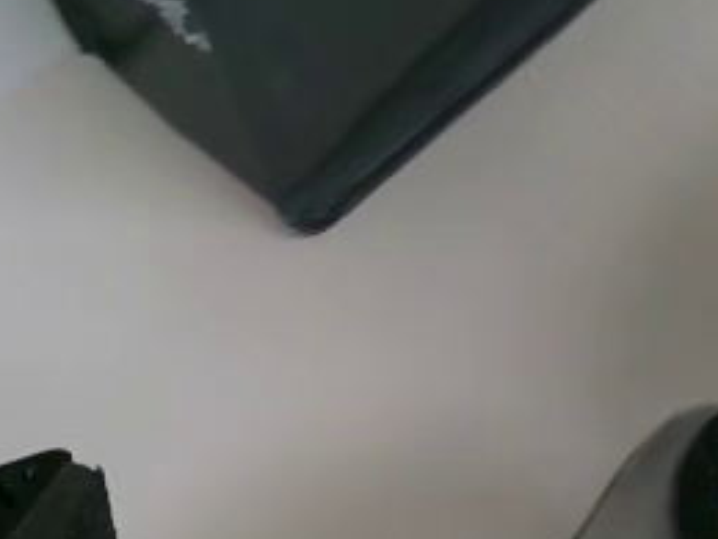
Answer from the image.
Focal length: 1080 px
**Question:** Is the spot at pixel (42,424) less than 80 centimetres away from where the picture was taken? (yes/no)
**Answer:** Yes

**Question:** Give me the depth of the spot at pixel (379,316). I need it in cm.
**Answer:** 35.7 centimetres

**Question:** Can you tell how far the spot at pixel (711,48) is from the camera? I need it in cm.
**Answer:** 38.8 centimetres

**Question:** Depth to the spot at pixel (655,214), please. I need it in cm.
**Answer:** 35.8 centimetres

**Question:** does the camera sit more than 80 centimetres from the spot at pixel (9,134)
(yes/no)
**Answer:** No

